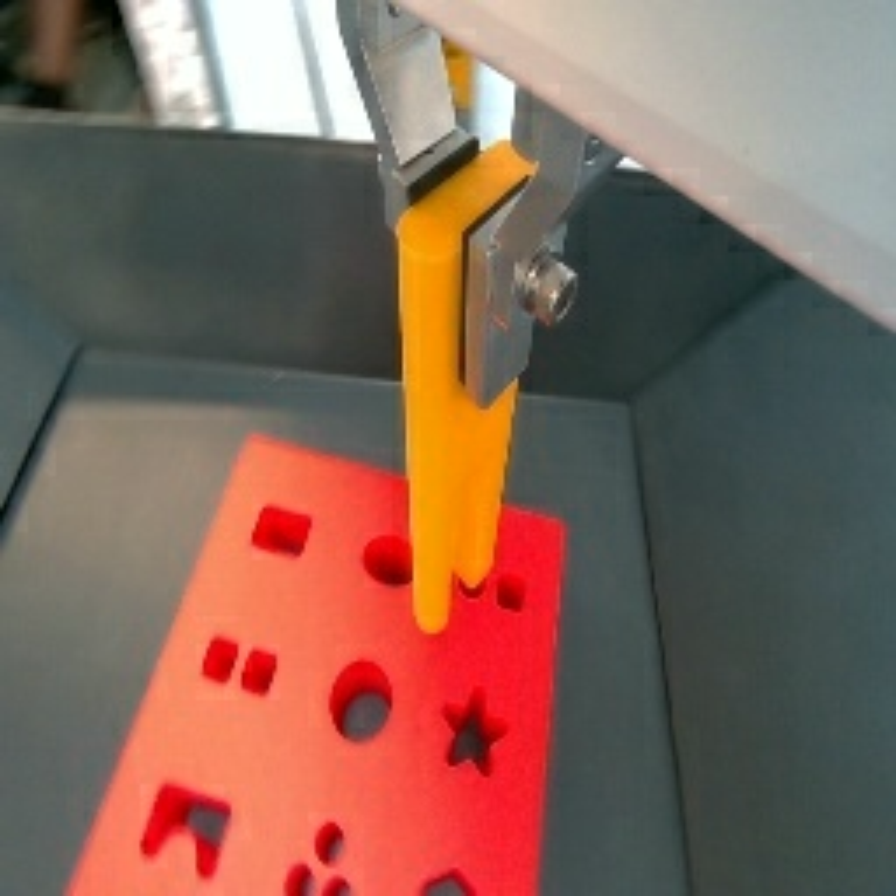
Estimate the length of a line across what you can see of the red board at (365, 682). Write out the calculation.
Actual size: about 23.0 cm
Edge pixels: (159, 666), (550, 697)
Size in pixels = sqrt((550 - 159)^2 + (697 - 666)^2) = 392 px
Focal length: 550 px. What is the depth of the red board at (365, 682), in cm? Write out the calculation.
Distance = focal length * actual size / size in pixels = 550 * 23.0 / 392 = 32.3 cm
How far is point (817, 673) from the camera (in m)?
0.306
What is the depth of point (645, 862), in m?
0.328
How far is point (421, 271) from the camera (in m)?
0.123
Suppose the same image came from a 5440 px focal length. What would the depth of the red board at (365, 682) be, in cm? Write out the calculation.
Distance = focal length * actual size / size in pixels = 5440 * 23.0 / 392 = 319.2 cm
